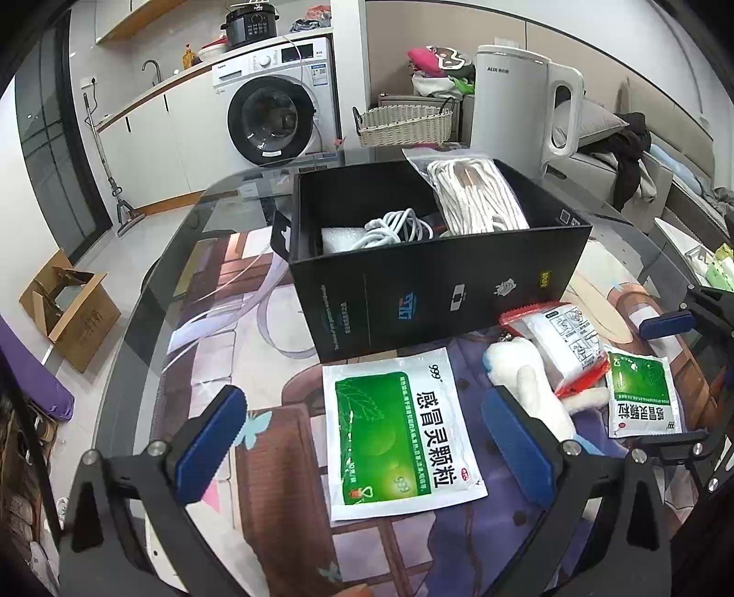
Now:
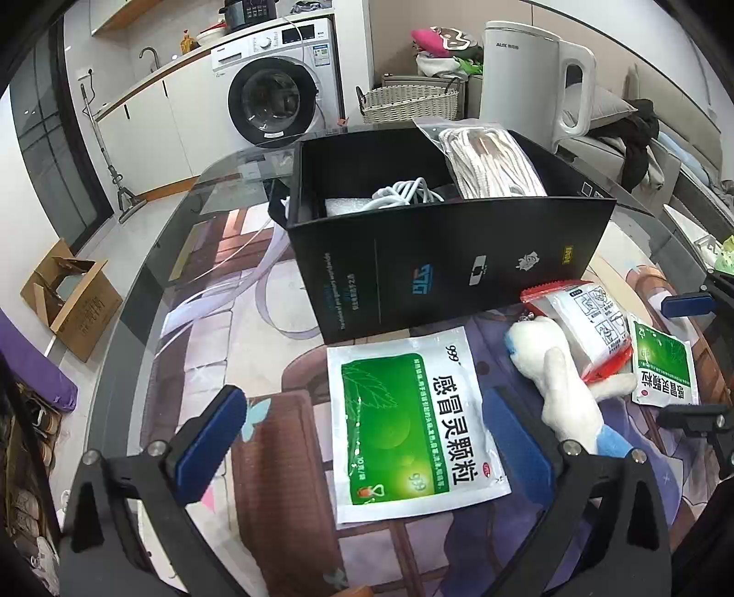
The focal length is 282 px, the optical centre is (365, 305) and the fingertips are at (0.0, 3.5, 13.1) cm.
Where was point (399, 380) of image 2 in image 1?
[386, 396]
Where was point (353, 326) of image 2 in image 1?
[346, 347]
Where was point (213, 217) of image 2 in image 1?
[214, 239]
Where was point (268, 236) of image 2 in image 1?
[267, 261]
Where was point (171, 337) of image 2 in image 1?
[178, 354]
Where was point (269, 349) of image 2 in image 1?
[270, 367]
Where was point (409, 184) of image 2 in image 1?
[399, 214]
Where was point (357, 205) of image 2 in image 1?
[350, 235]
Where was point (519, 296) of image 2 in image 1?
[498, 319]
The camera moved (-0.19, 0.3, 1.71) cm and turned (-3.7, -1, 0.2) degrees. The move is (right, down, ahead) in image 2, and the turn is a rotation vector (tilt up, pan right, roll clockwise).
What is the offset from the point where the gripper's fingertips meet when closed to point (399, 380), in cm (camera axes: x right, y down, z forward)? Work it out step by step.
In image 1: (386, 396)
Lens distortion: small
With the camera's turn undone = (386, 396) rotated by (3.7, 1, -0.2) degrees = (391, 376)
Shift in x = 391 - 399 = -8 px, too small to triangulate
Depth by eye ≈ 12.7 cm
Right of the camera = (x - centre x) × depth / focal length = (399 - 365) × 12.7 / 282 = 1.5 cm
Down from the camera = (y - centre y) × depth / focal length = (380 - 305) × 12.7 / 282 = 3.4 cm
Offset = (right, down, depth) - fingertips = (1.5, 3.4, 12.7) - (0.0, 3.5, 13.1) = (1.5, -0.1, -0.4) cm
Is that point where the fingertips would close? yes
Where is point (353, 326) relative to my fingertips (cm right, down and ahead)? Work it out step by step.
In image 1: (346, 347)
Lens distortion: small
With the camera's turn undone = (346, 347) rotated by (3.7, 1, -0.2) degrees = (351, 329)
Shift in y = 329 - 326 = 3 px, too small to triangulate
Depth by eye ≈ 14.0 cm
Right of the camera = (x - centre x) × depth / focal length = (353 - 365) × 14.0 / 282 = -0.6 cm
Down from the camera = (y - centre y) × depth / focal length = (326 - 305) × 14.0 / 282 = 1.0 cm
Offset = (right, down, depth) - fingertips = (-0.6, 1.0, 14.0) - (0.0, 3.5, 13.1) = (-0.6, -2.5, 0.9) cm
Is that point where the fingertips would close? no
